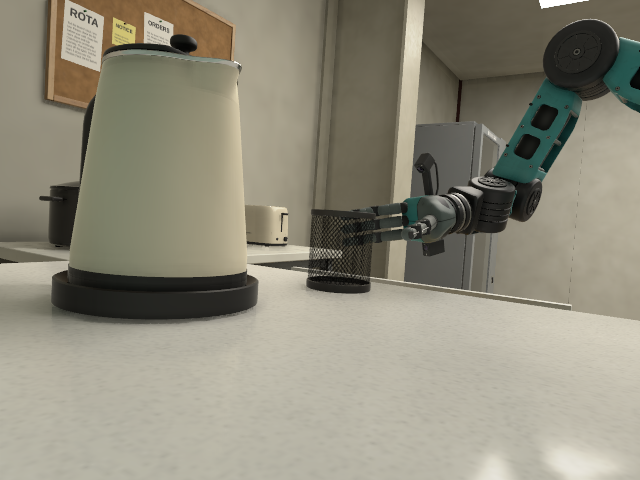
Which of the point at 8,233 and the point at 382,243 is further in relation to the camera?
the point at 382,243

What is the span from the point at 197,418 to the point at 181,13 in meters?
2.233

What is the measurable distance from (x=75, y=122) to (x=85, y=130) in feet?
4.712

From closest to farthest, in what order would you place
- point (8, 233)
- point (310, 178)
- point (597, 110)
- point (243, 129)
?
point (8, 233), point (243, 129), point (310, 178), point (597, 110)

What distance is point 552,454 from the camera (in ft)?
0.596

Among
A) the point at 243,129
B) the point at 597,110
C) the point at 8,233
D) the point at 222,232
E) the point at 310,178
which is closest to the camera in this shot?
the point at 222,232

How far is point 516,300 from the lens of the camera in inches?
32.94

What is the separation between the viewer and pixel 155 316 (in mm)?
349

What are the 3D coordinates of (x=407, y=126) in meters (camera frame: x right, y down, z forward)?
(0.541, -0.702, 2.842)

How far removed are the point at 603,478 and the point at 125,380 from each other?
210mm

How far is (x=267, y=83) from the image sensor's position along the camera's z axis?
2604 mm

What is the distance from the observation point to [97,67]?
1.753 metres

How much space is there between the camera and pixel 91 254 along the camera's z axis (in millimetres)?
363

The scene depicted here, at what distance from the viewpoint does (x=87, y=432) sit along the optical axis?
6.86 inches

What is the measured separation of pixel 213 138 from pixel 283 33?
256.5cm

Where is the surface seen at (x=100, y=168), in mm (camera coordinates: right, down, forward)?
(-176, -57, 369)

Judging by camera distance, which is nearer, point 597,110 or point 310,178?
point 310,178

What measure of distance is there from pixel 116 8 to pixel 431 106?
362.5 cm

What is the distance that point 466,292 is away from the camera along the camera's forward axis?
0.885 meters

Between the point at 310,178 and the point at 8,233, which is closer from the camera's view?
the point at 8,233

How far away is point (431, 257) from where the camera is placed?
12.266ft

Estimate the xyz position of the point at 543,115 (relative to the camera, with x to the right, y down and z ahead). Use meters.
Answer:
(0.352, -0.196, 0.723)

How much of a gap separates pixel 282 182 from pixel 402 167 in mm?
743
